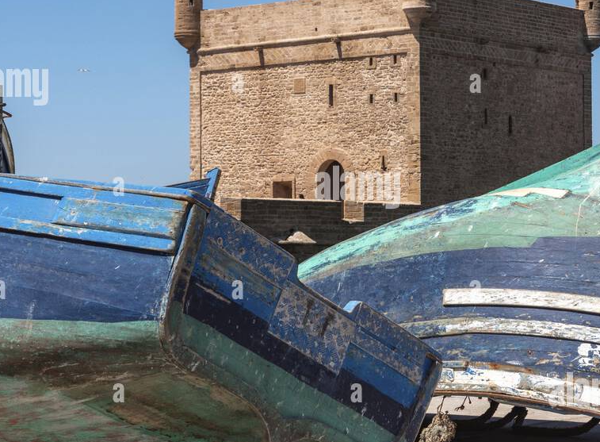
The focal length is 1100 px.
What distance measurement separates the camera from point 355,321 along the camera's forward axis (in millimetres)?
5628

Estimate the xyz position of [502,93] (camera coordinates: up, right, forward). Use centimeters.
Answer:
(332, 528, 2841)

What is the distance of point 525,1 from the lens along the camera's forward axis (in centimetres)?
2864

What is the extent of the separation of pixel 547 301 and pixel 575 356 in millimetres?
495

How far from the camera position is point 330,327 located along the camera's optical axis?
18.1 feet

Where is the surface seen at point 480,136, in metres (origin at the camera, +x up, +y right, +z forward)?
(2.19, 4.66, 28.18)

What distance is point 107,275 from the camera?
4.89 metres

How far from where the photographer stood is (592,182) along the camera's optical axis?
880cm

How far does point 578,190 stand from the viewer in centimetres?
876

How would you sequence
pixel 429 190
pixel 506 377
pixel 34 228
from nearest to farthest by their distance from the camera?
1. pixel 34 228
2. pixel 506 377
3. pixel 429 190

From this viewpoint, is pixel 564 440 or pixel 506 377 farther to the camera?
pixel 564 440

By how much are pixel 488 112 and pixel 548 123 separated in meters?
2.20

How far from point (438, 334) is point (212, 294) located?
3869 mm

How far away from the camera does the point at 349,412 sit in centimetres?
561

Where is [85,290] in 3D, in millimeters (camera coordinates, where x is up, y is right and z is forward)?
(-307, -941, 4903)

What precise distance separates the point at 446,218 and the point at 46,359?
4.95 meters

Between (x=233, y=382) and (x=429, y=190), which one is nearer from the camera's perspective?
(x=233, y=382)

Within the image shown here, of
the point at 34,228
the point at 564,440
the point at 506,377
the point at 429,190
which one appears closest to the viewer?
the point at 34,228

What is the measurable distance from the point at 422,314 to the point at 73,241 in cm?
434

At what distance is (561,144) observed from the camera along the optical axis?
29921mm

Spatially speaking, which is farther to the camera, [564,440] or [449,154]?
[449,154]

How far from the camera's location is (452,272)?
8752mm

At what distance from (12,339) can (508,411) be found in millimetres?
7818
